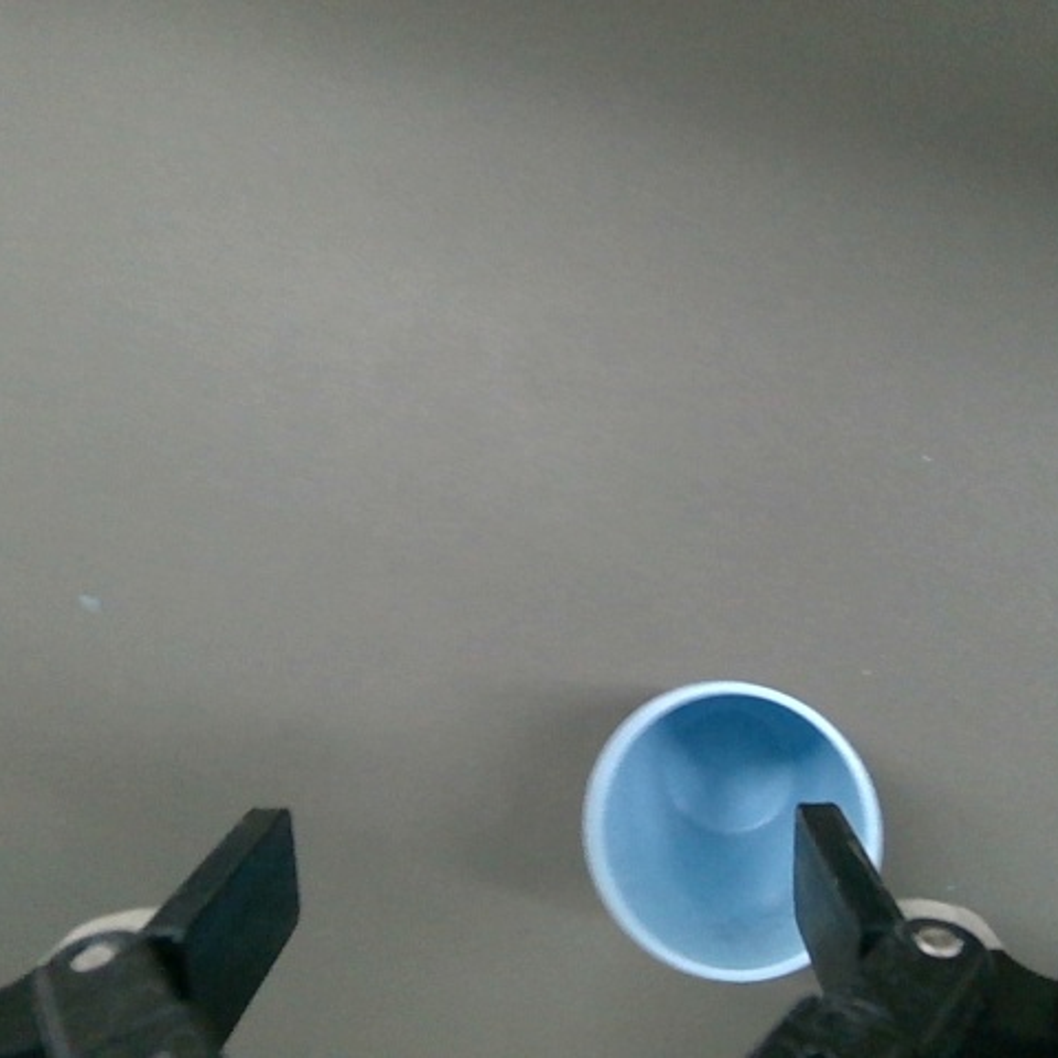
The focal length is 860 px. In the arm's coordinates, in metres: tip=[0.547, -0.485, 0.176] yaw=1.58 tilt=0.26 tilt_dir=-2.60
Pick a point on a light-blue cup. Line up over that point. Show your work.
Light-blue cup: pixel (699, 781)
Where the gripper would land: (634, 759)
Error right in the picture ≈ 0.024 m
Error up in the picture ≈ -0.011 m
Picture right, in the arm's axes = (cos(yaw), sin(yaw)) = (cos(1.58), sin(1.58)) = (-0.009, 1.000)
Picture up, in the arm's axes = (-sin(yaw), cos(yaw)) = (-1.000, -0.009)
Move = error right · picture right + error up · picture up = 0.024 · (-0.009, 1.000) + (-0.011) · (-1.000, -0.009) = (0.011, 0.024) m
New position = tip + move = (0.547, -0.485) + (0.011, 0.024) = (0.558, -0.461) m
Length of the move = √(0.011² + 0.024²) = 0.026 m
Lined up to begin with (within 0.02 m)? 0.026 ≥ 0.02, so no
